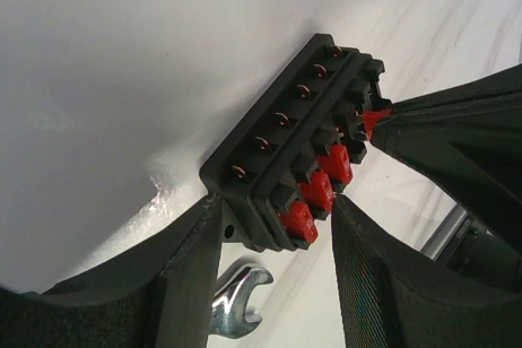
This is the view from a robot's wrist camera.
> Quick check: width of the small red plastic fuse at x=318, y=192? Answer in metres. Digits only.
0.012
> Work out how far the small red plastic fuse at x=318, y=192 is from the camera's viewpoint. Answer in metres. Digits only.
0.174
